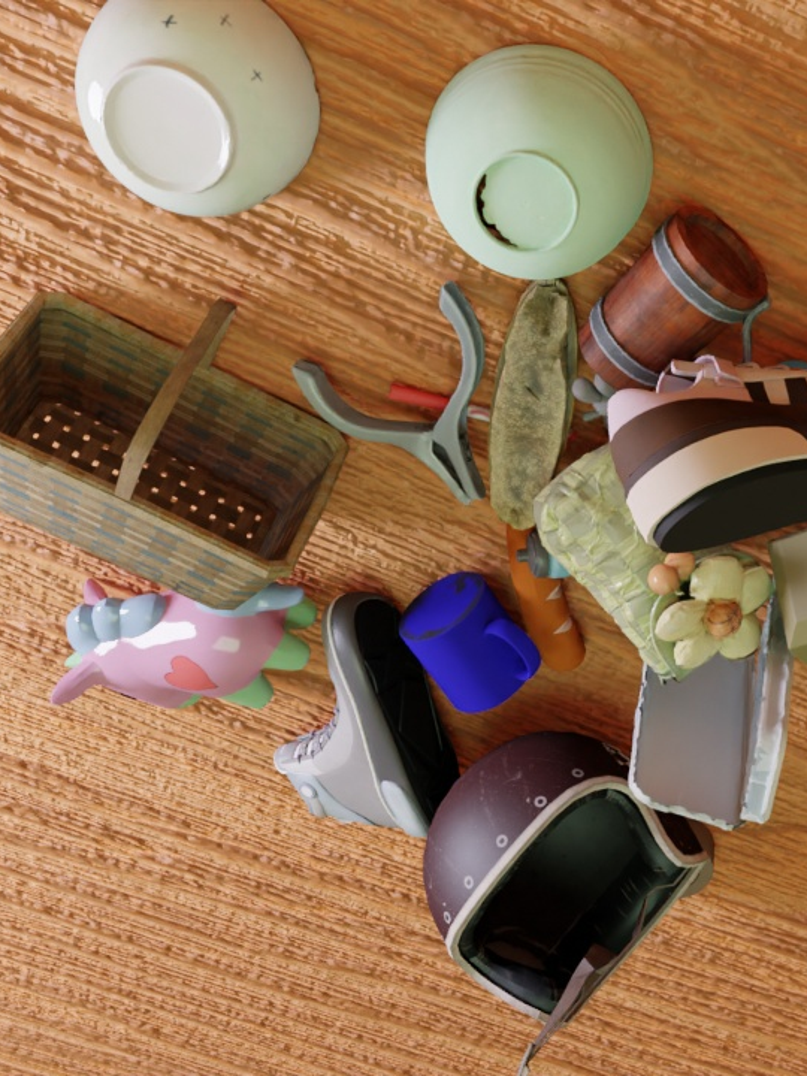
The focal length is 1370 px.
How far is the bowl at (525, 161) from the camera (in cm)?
86.7
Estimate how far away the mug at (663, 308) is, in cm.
91.7
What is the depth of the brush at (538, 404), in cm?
97.9
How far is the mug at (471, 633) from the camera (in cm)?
109.8
